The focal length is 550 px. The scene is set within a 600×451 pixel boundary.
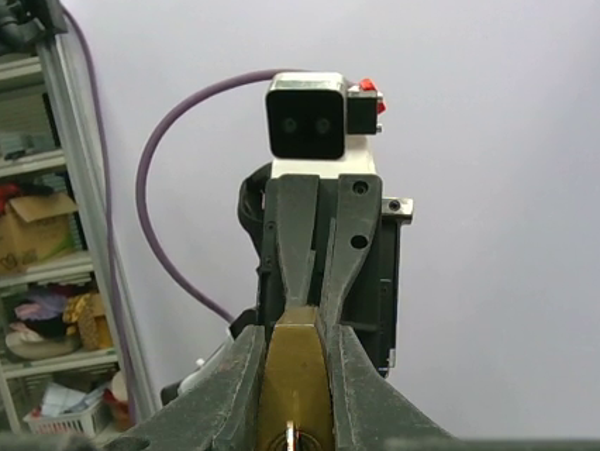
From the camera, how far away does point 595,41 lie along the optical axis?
24.48 inches

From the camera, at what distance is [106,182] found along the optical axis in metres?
0.699

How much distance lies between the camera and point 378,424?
8.0cm

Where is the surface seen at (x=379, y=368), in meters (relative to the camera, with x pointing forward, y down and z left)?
(0.262, 0.069, -0.039)

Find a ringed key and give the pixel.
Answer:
[292,450]

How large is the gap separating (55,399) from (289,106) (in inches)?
93.92

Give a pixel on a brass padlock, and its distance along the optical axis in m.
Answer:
(293, 392), 0.097 m

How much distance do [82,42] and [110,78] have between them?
0.047m

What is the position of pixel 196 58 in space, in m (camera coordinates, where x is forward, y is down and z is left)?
(0.670, -0.194, 0.120)

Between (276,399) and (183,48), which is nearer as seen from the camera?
(276,399)

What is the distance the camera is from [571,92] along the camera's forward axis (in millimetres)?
638

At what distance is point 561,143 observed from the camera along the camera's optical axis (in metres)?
0.654

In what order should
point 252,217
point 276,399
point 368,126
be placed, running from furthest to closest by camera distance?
point 252,217, point 368,126, point 276,399

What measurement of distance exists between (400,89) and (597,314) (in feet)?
1.293

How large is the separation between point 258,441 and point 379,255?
20.0 centimetres

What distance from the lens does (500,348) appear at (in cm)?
73.0

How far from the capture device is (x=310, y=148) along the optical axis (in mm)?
304

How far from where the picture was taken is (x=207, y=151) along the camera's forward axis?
69.6 centimetres

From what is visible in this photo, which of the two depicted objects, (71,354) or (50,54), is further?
(71,354)
